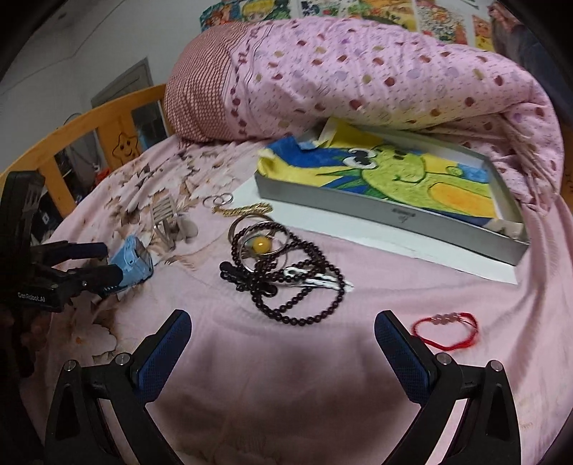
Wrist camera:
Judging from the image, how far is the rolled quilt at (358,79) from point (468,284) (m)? about 0.318 m
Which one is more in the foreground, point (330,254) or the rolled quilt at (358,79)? point (330,254)
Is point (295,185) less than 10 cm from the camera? no
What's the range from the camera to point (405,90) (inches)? about 8.8 in
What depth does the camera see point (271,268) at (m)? about 0.184 m
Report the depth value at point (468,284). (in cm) about 14.5 cm
